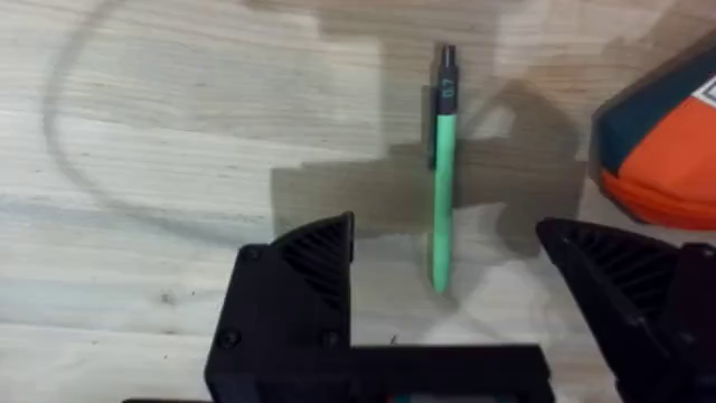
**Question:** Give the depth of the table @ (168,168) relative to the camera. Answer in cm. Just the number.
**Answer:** 22.7

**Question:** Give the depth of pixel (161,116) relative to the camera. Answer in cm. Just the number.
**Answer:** 21.7

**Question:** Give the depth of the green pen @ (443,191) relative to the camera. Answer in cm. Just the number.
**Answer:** 23.5

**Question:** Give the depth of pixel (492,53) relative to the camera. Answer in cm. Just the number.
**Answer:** 21.5

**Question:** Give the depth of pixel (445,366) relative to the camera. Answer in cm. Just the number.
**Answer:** 10.2

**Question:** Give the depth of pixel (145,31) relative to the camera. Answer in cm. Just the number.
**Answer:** 20.2

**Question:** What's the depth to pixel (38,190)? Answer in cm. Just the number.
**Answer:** 22.7

